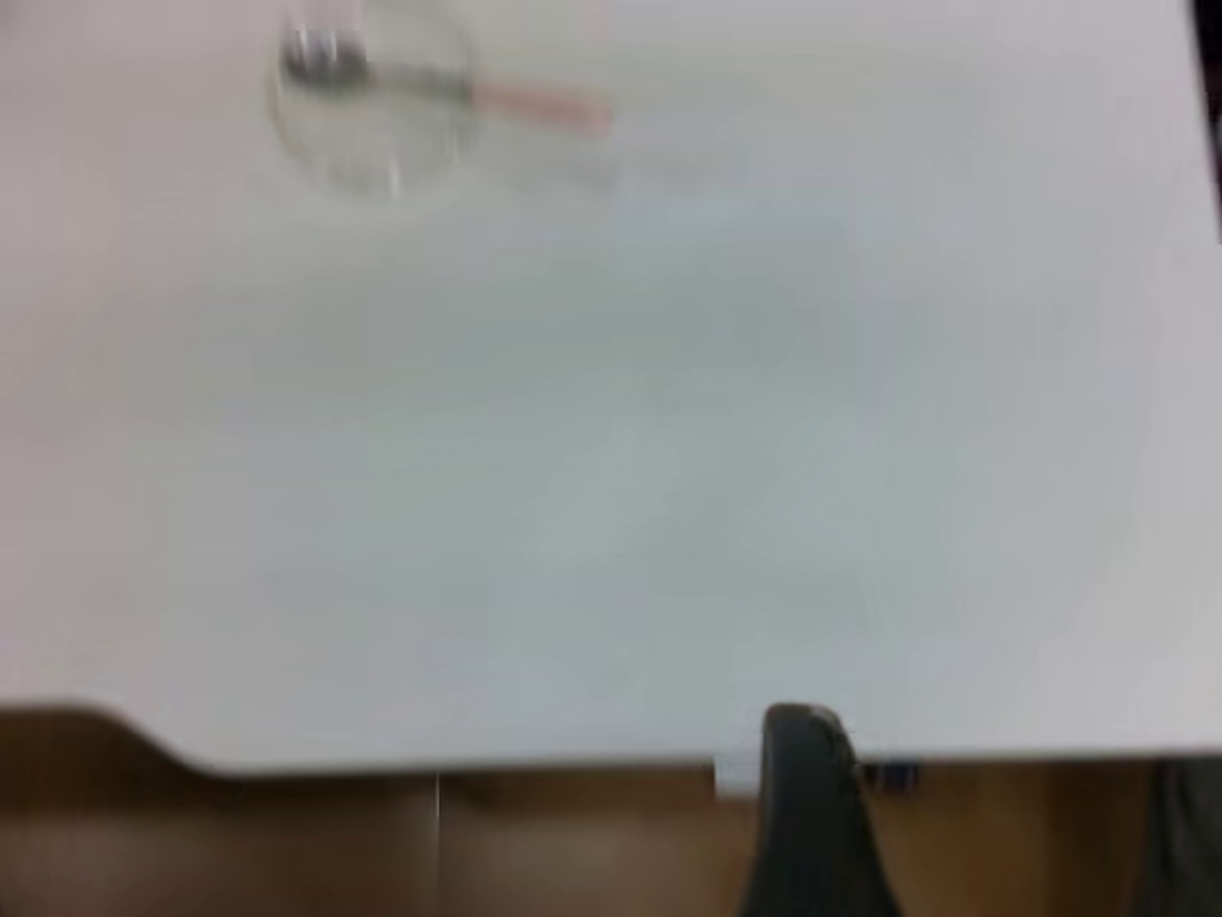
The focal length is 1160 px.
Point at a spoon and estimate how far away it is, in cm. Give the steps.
Position in the image: (325, 62)
Edges: (282, 56), (603, 103)
Size in the image = √((603 − 282)² + (103 − 56)²) = 324 px
Actual size ≈ 13.6 cm
Distance from the camera = focal length × actual size / size in the image = 1160 × 13.6 / 324 = 48.7 cm
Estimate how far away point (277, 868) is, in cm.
95.2
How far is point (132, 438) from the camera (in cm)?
45.5
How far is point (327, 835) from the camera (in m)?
0.959
